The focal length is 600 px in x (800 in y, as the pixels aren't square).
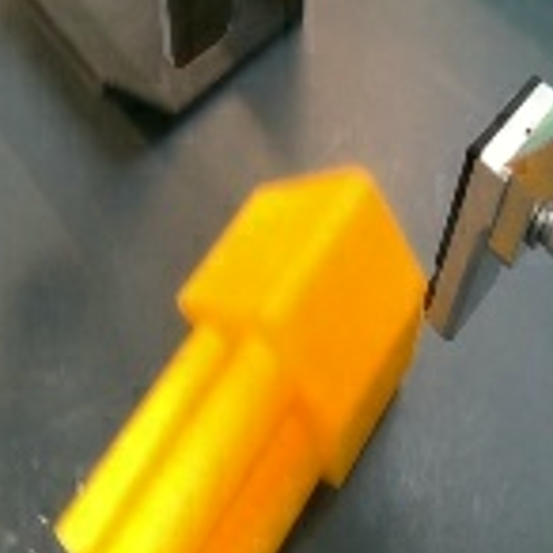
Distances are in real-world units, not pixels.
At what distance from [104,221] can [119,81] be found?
0.135ft

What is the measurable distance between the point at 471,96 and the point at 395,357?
0.434 ft

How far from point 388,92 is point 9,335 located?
171 mm

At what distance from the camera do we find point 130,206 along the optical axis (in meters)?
0.236

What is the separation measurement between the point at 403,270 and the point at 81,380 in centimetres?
11.5

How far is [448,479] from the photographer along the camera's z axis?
188 mm

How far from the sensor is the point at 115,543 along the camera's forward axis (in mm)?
135

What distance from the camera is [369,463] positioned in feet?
0.626

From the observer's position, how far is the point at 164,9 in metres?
0.158

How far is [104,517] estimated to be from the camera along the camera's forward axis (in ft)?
0.514

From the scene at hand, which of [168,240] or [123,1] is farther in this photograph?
[123,1]

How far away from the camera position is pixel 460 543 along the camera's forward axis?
0.180 metres

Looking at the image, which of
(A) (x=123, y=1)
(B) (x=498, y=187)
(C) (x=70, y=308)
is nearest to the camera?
(B) (x=498, y=187)

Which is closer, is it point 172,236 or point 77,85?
point 172,236

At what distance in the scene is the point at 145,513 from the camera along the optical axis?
13.7cm

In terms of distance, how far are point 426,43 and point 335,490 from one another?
0.165 metres

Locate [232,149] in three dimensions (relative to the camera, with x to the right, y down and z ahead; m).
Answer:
(-0.018, -0.040, 0.248)

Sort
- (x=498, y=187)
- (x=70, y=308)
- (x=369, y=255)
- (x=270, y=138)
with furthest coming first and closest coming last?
(x=270, y=138)
(x=70, y=308)
(x=369, y=255)
(x=498, y=187)

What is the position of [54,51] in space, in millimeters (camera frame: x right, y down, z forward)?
(-104, -79, 276)

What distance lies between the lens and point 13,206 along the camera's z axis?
23.7 cm

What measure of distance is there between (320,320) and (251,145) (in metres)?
0.117

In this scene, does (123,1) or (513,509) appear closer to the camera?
(513,509)

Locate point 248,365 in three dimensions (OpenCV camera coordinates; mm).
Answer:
(-7, 16, 146)
